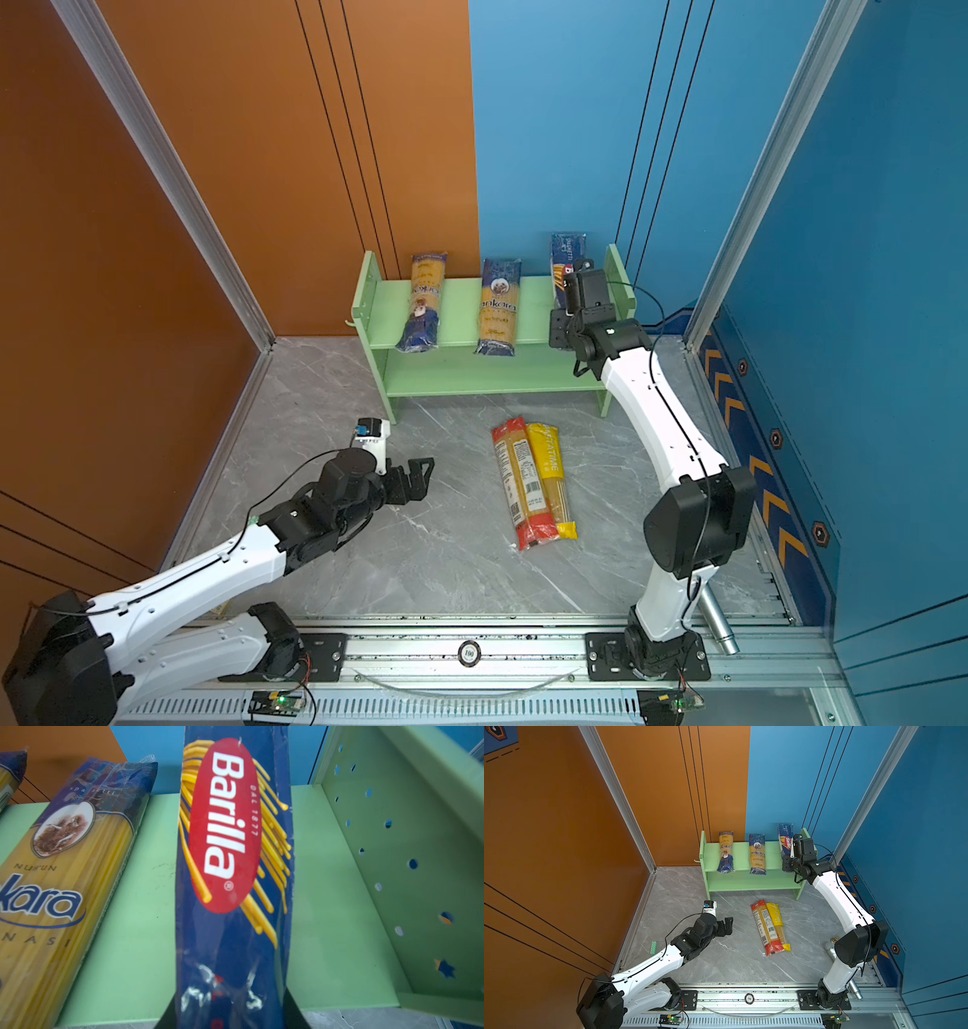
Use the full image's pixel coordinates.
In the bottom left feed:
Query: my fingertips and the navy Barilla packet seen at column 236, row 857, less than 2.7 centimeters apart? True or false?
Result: False
